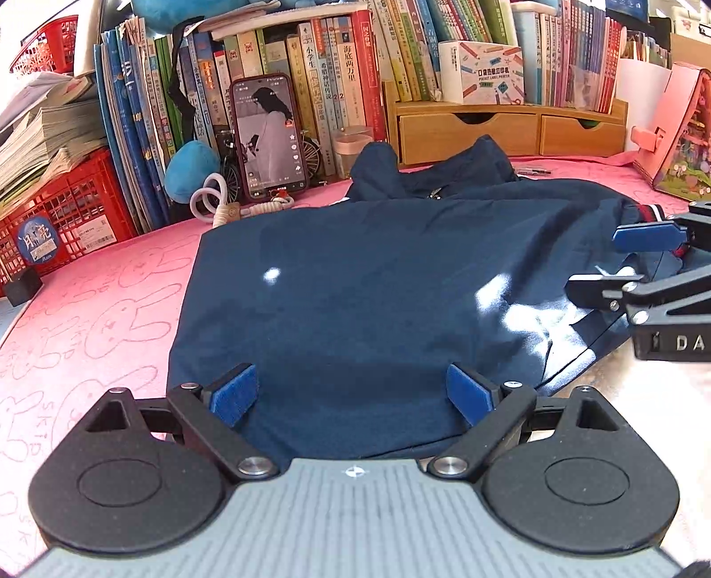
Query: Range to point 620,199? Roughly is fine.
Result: 25 centimeters
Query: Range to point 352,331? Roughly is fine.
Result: 16 centimeters
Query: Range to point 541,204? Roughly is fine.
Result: 26 centimeters
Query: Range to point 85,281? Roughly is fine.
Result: 32 centimeters
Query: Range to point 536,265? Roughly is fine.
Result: 20 centimeters
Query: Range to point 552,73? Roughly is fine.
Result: 39 centimeters
